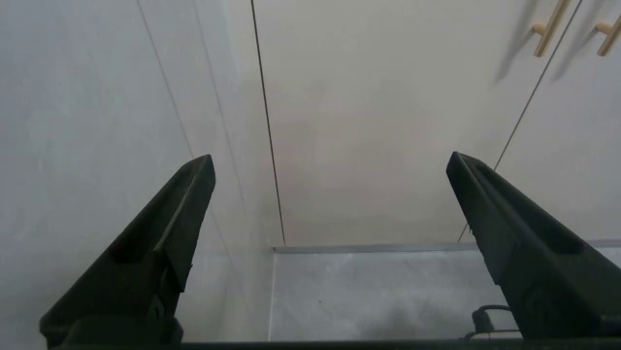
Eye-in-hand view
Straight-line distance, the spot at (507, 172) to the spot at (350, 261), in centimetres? around 40.9 cm
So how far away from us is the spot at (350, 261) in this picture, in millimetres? around 805 mm
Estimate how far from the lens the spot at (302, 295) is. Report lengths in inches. around 29.5 in
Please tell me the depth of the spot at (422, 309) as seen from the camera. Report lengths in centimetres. around 73.2 cm
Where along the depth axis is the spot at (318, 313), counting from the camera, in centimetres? around 72.1 cm
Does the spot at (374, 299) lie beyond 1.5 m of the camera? no
